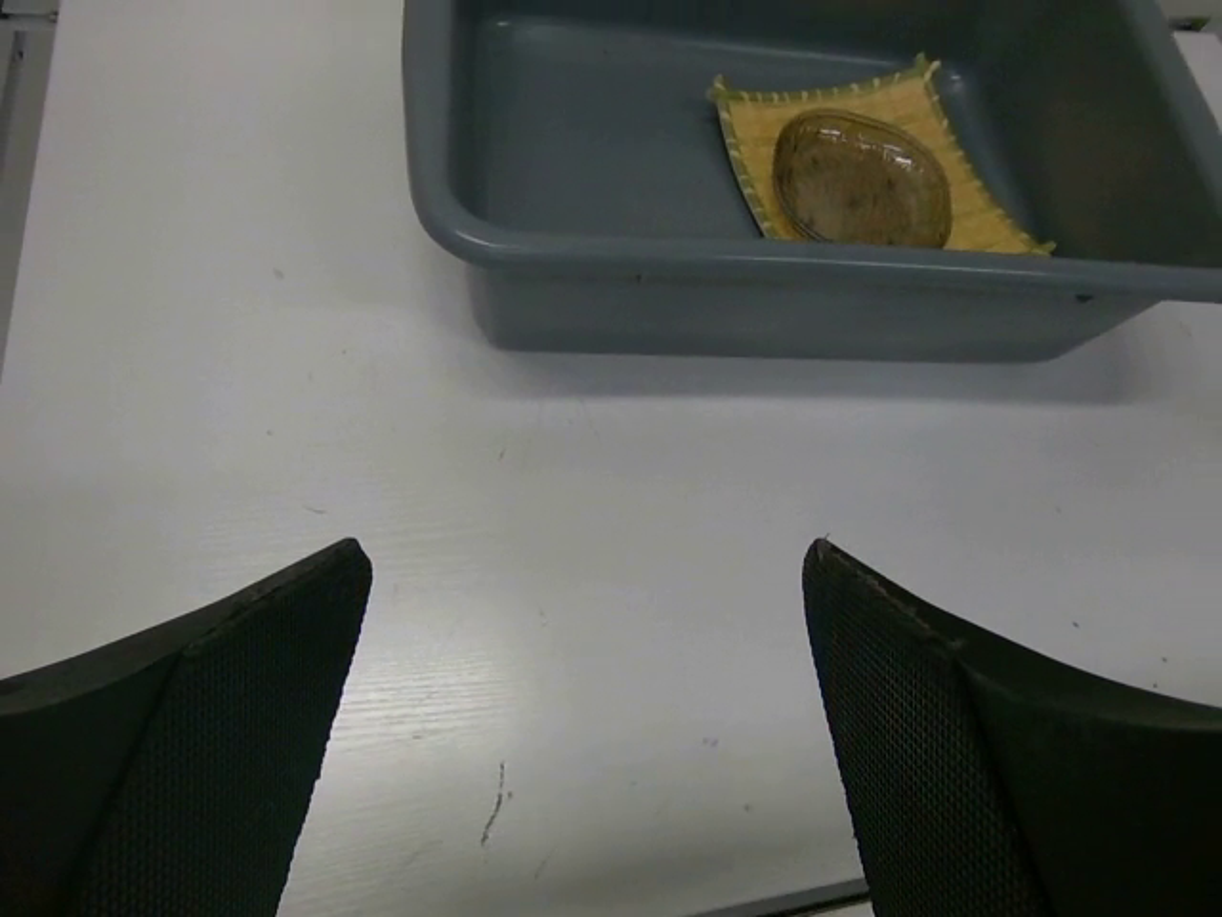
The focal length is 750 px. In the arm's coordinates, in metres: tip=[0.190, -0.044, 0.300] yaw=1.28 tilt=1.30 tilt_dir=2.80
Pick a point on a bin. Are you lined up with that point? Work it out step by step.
Bin: pixel (764, 316)
Going straight down, the gripper lands at: (508, 703)
Offset right in the image ≈ 0.135 m
Offset up in the image ≈ 0.218 m
Image right, in the arm's axes = (cos(yaw), sin(yaw)) = (cos(1.28), sin(1.28)) = (0.287, 0.958)
Image up, in the arm's axes = (-sin(yaw), cos(yaw)) = (-0.958, 0.287)
Move = offset right × image right + offset up × image up = 0.135 × (0.287, 0.958) + 0.218 × (-0.958, 0.287) = (-0.170, 0.192) m
New position = tip + move = (0.190, -0.044) + (-0.170, 0.192) = (0.020, 0.148) m
Distance to move = √((-0.170)² + 0.192²) = 0.256 m
Lined up (within 0.02 m)? 0.256 ≥ 0.02, so no
